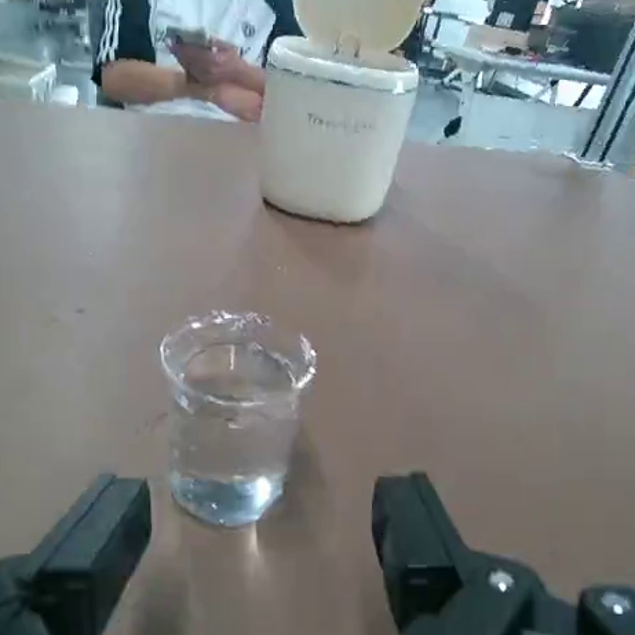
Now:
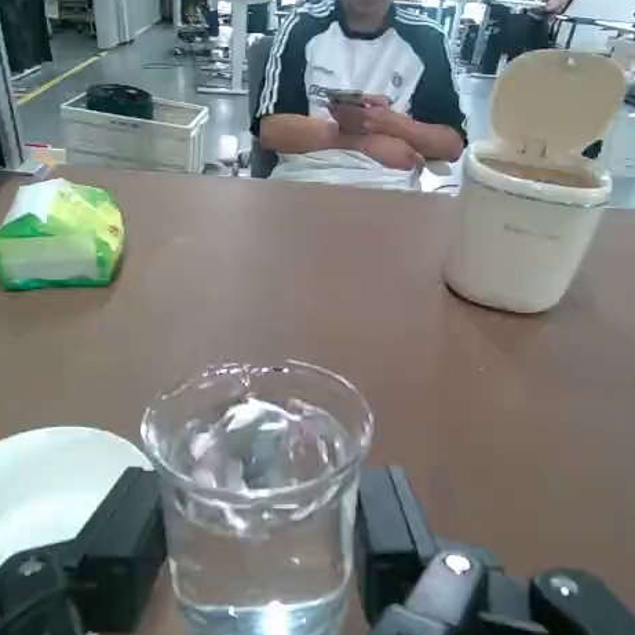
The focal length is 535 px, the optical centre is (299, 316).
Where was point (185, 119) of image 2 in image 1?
[26, 75]
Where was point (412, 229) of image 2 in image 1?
[239, 152]
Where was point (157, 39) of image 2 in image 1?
[17, 11]
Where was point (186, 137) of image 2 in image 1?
[26, 94]
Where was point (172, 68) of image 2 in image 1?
[33, 40]
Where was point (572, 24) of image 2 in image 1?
[437, 18]
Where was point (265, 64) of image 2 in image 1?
[104, 5]
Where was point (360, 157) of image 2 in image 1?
[208, 108]
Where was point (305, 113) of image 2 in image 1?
[150, 61]
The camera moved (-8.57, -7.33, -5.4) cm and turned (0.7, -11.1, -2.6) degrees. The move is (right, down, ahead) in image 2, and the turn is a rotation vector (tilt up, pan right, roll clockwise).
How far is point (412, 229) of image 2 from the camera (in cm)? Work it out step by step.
Same point in image 1: (239, 152)
Lens distortion: small
Corrected for the turn = (239, 152) rotated by (-0.7, 11.1, 2.6) degrees = (350, 159)
Disparity in y = 159 − 229 = -70 px
Pixels from centre = 159 − 316 = -157 px
Depth = (focal length × move down − pixels from centre × move ahead) / disparity = (535 × (-7.33) − (-157) × (-5.4)) / (-70) = (-3921.55 − 847.8) / (-70) = -4769.35 / (-70) = 68.1 cm
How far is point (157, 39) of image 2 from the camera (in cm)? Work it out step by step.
Same point in image 1: (17, 11)
Lens distortion: small
Corrected for the turn = (17, 11) rotated by (-0.7, 11.1, 2.6) degrees = (152, 33)
Disparity in y = 33 − 39 = -6 px, too small to triangulate
Depth ≈ 665.5 cm
